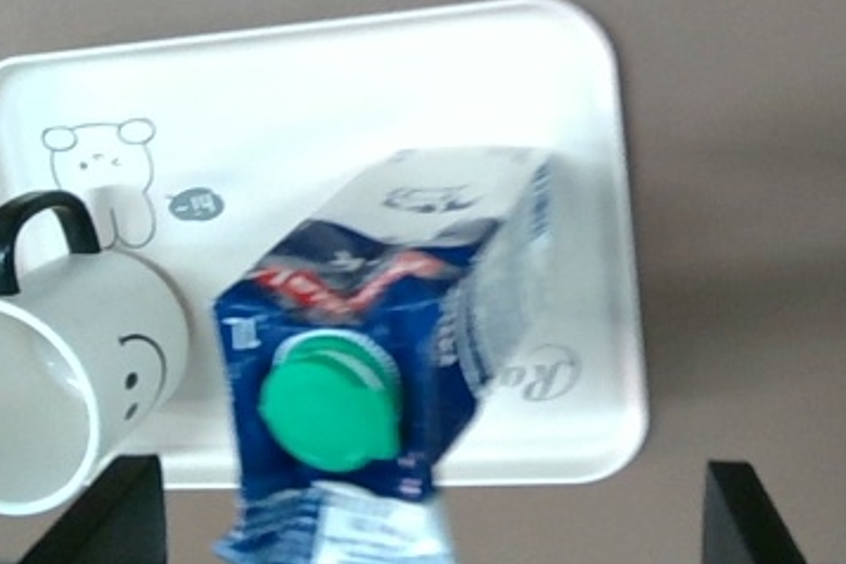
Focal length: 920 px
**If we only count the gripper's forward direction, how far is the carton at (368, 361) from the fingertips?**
59 millimeters ahead.

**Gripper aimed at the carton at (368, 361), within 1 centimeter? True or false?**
False.

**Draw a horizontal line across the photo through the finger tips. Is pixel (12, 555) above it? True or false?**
False.

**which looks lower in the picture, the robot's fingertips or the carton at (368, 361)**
In the picture, the robot's fingertips appear lower than the carton at (368, 361).

